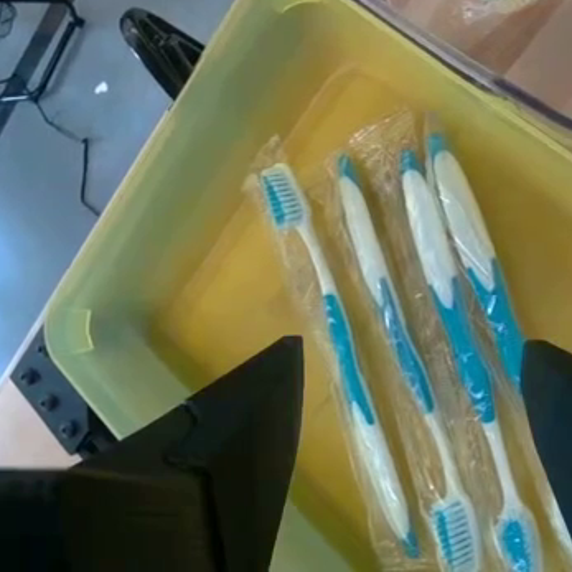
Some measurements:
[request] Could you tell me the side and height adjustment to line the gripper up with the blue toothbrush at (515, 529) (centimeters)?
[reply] 4.5 cm to the right and 9.9 cm down, roughly.
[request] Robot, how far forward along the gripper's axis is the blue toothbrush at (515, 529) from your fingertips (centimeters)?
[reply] It's 5.7 cm.
